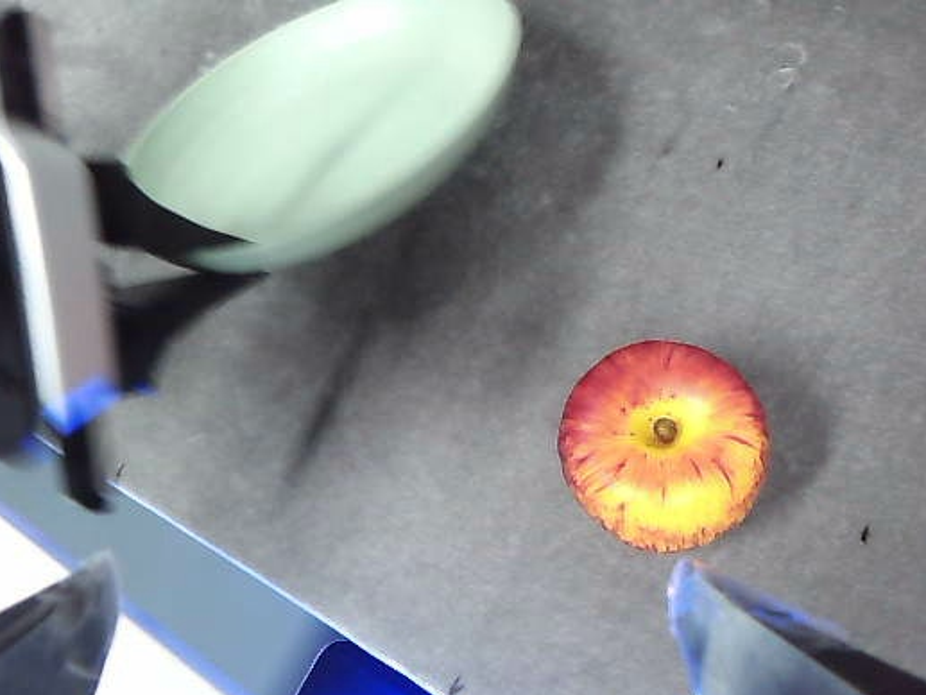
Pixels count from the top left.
**Question:** If this photo were placed immediately to the right of another photo, would the apple be closer to the join than to this photo's outer edge? Return JSON.
**Answer:** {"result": "no"}

**Question:** If the robot was trying to centre the apple, did its aim overshoot to the left? Return JSON.
**Answer:** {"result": "yes"}

